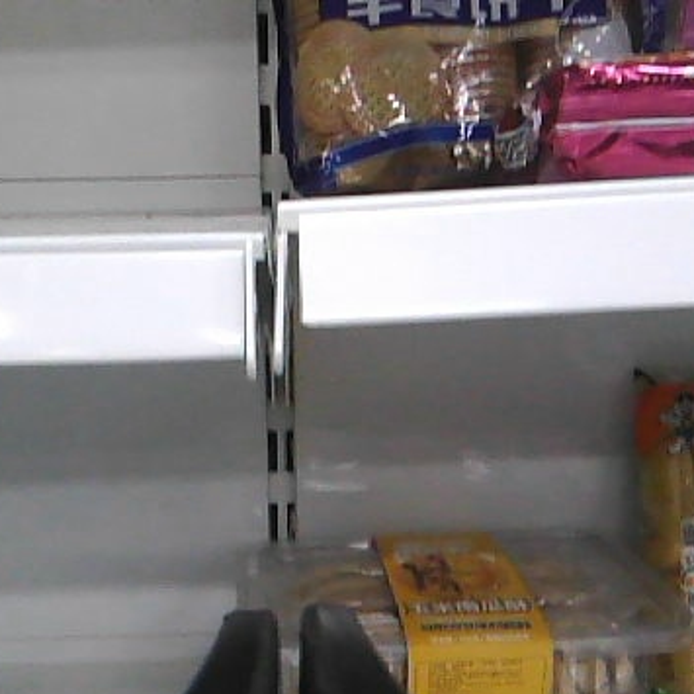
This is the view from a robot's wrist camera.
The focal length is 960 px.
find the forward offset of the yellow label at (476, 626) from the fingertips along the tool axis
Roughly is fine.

329 mm forward.

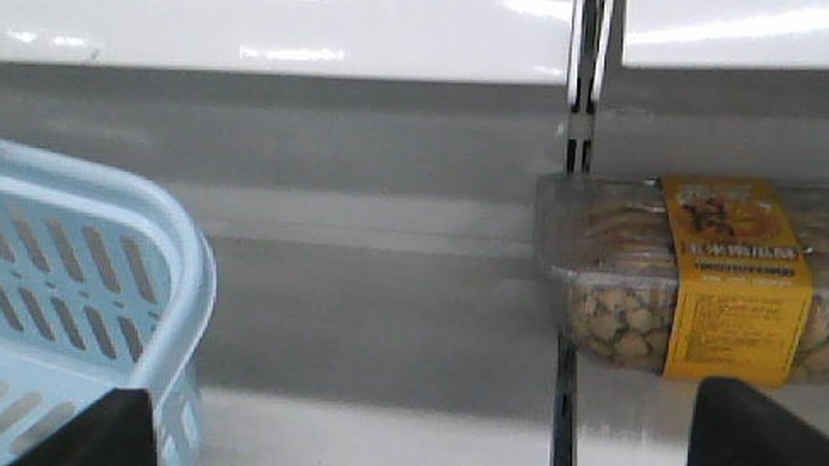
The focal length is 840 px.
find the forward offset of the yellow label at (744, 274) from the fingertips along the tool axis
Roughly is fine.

353 mm forward.

